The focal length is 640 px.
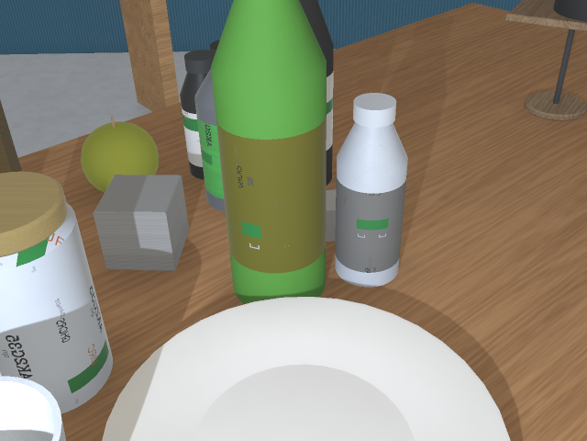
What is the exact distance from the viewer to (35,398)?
0.295 m

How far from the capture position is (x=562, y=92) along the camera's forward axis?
0.818 meters

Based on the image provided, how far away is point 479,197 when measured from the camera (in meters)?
0.622

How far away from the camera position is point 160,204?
0.516 meters

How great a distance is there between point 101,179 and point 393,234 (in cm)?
28.7

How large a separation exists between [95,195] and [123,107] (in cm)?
216.5

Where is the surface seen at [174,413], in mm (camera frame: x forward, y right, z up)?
(406, -76, -123)

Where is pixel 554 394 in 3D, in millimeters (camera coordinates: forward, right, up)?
(426, 171, -114)

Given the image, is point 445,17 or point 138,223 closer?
point 138,223

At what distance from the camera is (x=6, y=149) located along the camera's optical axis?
0.594 metres

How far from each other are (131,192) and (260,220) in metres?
0.143

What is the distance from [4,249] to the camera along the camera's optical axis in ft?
1.113

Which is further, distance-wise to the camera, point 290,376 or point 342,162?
point 342,162

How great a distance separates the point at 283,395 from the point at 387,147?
0.186m

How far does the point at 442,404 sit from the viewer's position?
405mm

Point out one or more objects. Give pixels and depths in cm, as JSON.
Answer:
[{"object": "bottle", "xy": [370, 194], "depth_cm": 46.8}, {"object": "cube", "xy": [142, 222], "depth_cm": 51.2}, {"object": "jar", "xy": [25, 283], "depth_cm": 35.2}]

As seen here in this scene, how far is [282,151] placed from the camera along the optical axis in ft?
1.362
